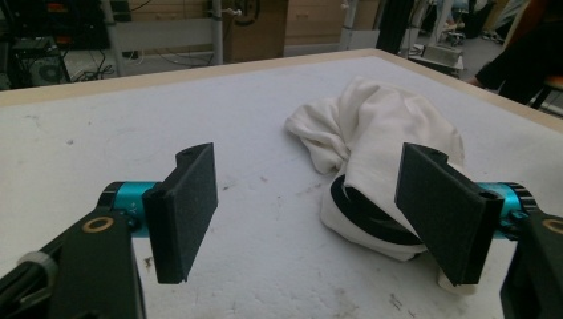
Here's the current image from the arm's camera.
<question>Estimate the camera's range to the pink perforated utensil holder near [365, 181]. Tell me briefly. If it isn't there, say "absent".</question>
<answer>absent</answer>
<question>Give the pixel coordinates of the cloth. If it isn't there, say "absent".</question>
<answer>[385, 140]</answer>
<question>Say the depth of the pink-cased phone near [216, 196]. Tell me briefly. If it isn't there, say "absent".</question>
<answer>absent</answer>
